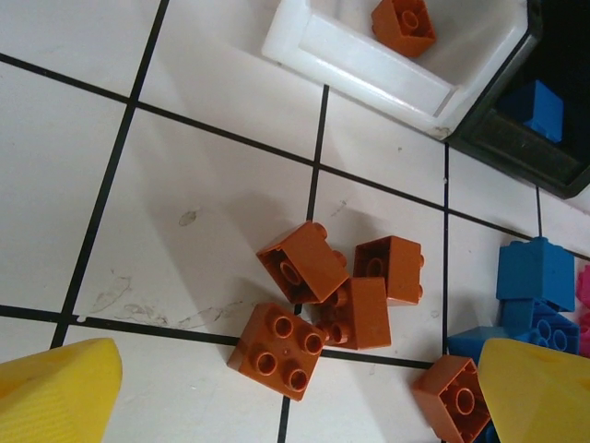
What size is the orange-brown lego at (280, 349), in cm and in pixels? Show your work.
True size ≈ 3.5 cm
Opposite edges: (244, 331), (314, 366)
Apparent size = √((314 - 244)² + (366 - 331)²) = 78 px
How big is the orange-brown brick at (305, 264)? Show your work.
True size ≈ 3.2 cm
Opposite edges: (285, 235), (328, 295)
Apparent size = √((328 - 285)² + (295 - 235)²) = 74 px
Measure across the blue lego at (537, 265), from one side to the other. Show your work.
True size ≈ 4.0 cm
Opposite edges: (535, 298), (540, 237)
Apparent size = √((540 - 535)² + (298 - 237)²) = 61 px
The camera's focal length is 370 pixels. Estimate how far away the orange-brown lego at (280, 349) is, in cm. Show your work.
Distance = focal length · true size / apparent size = 370 · 3.5 / 78 = 16.6 cm
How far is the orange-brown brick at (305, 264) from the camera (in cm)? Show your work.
Distance = focal length · true size / apparent size = 370 · 3.2 / 74 = 16.0 cm
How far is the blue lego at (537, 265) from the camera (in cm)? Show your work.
Distance = focal length · true size / apparent size = 370 · 4.0 / 61 = 24.3 cm
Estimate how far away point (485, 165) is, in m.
0.272
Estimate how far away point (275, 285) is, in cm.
18.2
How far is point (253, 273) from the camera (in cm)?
17.8
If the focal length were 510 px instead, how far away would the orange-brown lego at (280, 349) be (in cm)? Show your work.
Distance = focal length · true size / apparent size = 510 · 3.5 / 78 = 22.9 cm
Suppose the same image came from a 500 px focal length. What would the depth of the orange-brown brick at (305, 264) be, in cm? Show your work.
Distance = focal length · true size / apparent size = 500 · 3.2 / 74 = 21.6 cm
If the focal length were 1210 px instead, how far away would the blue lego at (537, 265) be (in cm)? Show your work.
Distance = focal length · true size / apparent size = 1210 · 4.0 / 61 = 79.3 cm
